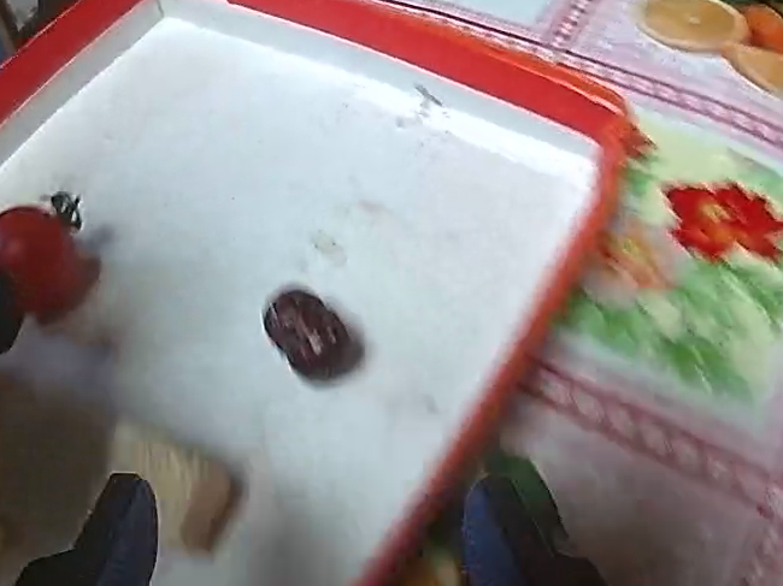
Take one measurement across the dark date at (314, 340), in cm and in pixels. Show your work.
Real size ≈ 2.7 cm
Opposite edges: (271, 297), (347, 373)
Size in pixels = √((347 − 271)² + (373 − 297)²) = 107 px
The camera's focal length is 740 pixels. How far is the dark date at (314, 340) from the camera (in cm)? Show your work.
Distance = focal length × real size / size in pixels = 740 × 2.7 / 107 = 18.7 cm
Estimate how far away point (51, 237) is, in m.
0.20
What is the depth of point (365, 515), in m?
0.17
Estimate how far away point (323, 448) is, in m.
0.18
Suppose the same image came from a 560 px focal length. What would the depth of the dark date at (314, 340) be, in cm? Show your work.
Distance = focal length × real size / size in pixels = 560 × 2.7 / 107 = 14.1 cm
